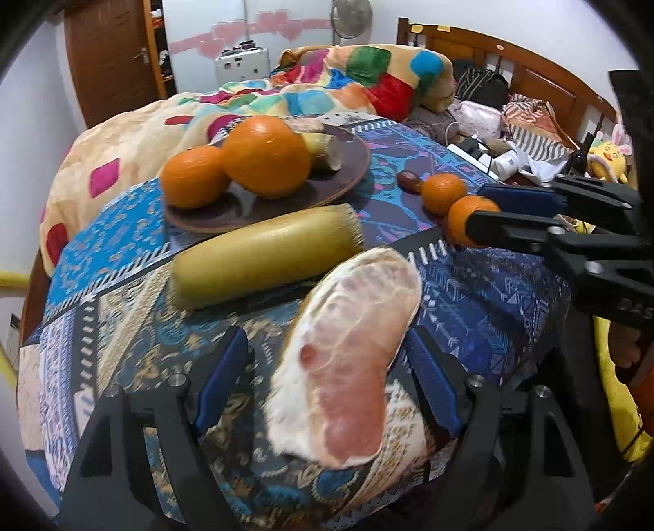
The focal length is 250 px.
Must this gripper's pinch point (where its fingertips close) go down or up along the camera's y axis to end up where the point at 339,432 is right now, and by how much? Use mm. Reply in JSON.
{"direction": "down", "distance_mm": 32}

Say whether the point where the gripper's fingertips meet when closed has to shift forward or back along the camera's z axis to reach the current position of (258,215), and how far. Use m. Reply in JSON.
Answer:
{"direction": "forward", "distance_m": 0.046}

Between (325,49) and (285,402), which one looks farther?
(325,49)

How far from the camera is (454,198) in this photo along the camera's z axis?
0.536ft

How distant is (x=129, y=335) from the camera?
4.89 inches

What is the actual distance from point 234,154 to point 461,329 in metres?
0.172

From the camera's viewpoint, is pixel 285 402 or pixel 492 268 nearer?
pixel 285 402

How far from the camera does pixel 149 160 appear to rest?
38.0cm

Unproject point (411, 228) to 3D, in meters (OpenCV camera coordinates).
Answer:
(0.060, -0.025, 0.174)

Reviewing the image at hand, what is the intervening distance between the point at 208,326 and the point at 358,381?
0.090 meters

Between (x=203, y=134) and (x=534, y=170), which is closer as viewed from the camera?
(x=203, y=134)

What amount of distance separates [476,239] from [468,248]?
5.3cm

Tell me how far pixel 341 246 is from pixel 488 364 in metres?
0.104

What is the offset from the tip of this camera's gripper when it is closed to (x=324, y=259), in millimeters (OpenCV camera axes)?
(-2, -37, 2)

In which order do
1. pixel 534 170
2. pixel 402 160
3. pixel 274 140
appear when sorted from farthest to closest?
pixel 534 170 > pixel 402 160 > pixel 274 140

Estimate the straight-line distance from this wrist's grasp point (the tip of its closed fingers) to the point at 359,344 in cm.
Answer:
3.1

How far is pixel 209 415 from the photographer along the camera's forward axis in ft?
0.207

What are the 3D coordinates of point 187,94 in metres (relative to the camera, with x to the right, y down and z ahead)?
(-0.542, -0.654, 0.692)

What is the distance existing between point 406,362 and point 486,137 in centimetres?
95.9

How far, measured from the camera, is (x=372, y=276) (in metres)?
0.125

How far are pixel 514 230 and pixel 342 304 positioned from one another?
0.090m

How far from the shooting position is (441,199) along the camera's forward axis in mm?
166

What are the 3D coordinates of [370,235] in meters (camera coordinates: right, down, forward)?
(0.029, -0.019, 0.169)

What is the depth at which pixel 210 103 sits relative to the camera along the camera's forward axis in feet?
2.143

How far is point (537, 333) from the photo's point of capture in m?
0.121

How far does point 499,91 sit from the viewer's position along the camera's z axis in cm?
69.3

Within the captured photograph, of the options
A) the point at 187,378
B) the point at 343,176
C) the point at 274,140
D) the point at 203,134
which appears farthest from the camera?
the point at 203,134
